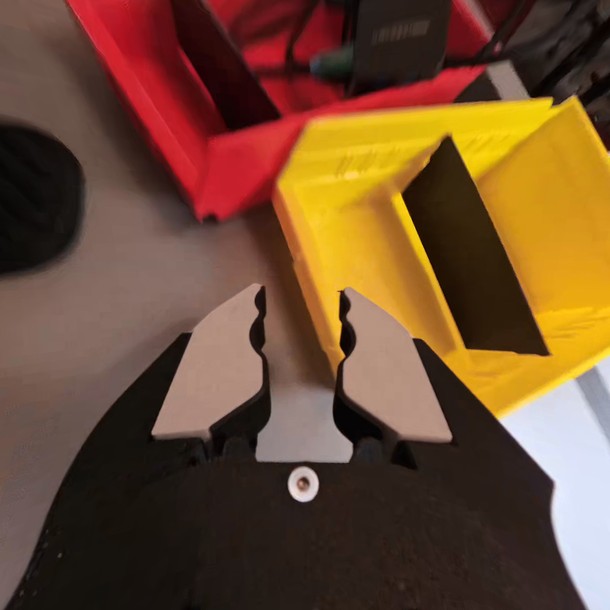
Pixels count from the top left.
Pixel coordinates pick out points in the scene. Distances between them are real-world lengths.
Checking: how far is point 564,483 from point 169,66? about 0.598 meters
quick check: point 466,516 or point 417,323 closer to cam? point 466,516
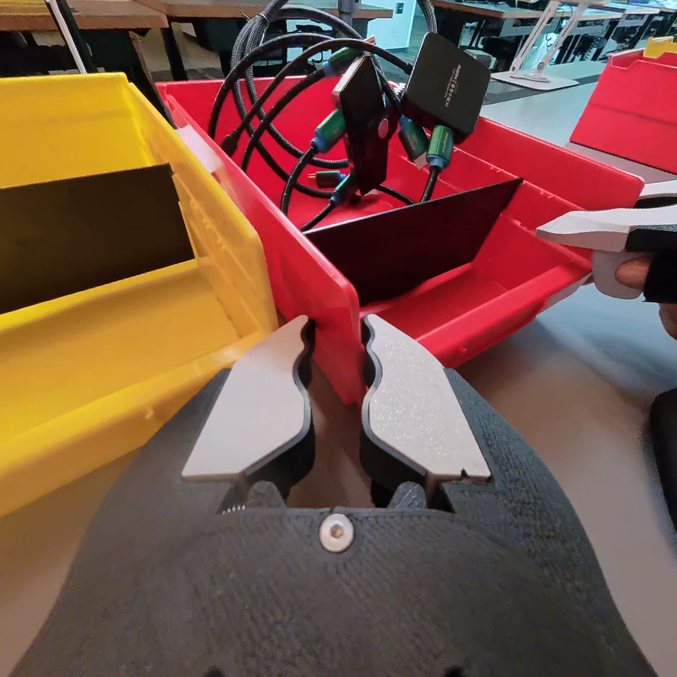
Checking: how far is point 627,404 from point 611,440? about 0.036 meters
quick check: point 194,67 or point 565,11 closer to cam? point 565,11
